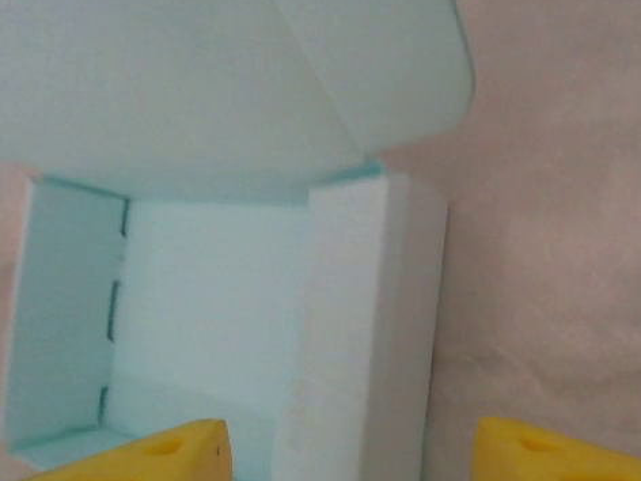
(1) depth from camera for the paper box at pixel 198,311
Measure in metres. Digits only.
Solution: 0.206
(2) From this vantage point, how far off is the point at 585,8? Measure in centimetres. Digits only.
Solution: 13.7
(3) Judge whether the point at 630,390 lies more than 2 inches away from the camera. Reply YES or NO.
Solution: YES
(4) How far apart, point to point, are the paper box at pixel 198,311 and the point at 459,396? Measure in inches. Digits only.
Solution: 4.1
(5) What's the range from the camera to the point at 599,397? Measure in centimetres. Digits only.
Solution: 12.7
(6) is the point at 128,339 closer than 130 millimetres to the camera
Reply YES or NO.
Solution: NO
